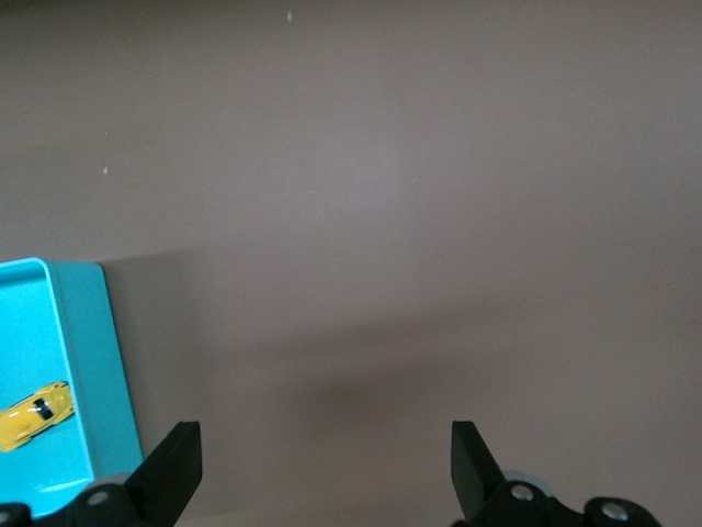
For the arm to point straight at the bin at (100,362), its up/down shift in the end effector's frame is 0.070 m down.
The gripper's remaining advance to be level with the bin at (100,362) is 0.302 m.
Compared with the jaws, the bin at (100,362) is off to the left.
